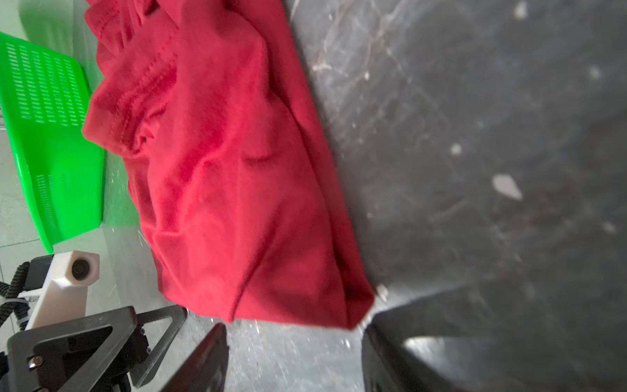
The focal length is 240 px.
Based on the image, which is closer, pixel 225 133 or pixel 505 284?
pixel 505 284

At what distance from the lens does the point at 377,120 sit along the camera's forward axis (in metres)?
0.08

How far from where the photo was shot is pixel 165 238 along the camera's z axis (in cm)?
14.5

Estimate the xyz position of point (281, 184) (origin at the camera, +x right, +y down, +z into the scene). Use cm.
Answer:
(-1.2, -0.4, 8.5)

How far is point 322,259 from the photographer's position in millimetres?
87

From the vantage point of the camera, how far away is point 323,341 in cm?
11.3

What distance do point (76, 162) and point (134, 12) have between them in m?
0.30

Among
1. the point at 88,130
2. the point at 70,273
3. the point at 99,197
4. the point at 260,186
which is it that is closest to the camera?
the point at 260,186

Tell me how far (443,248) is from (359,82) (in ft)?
0.19

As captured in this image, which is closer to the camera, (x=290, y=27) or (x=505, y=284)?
(x=505, y=284)

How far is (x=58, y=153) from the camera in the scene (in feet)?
1.00

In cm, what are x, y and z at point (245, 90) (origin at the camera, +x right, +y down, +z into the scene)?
(-2.7, -3.9, 9.1)

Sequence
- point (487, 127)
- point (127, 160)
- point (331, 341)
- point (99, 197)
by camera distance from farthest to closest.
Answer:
point (99, 197)
point (127, 160)
point (331, 341)
point (487, 127)

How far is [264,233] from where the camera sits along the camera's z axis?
0.282 ft

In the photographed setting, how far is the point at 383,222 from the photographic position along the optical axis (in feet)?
0.28

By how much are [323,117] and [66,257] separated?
0.28m

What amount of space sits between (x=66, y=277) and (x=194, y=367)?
0.24 m

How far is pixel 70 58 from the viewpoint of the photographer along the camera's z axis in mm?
372

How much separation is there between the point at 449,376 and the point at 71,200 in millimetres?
563

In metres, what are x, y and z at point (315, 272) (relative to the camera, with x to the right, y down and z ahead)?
(0.000, 0.026, 0.086)

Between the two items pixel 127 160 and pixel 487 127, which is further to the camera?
pixel 127 160

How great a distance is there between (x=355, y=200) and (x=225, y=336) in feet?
0.22

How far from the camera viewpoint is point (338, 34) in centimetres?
8.6
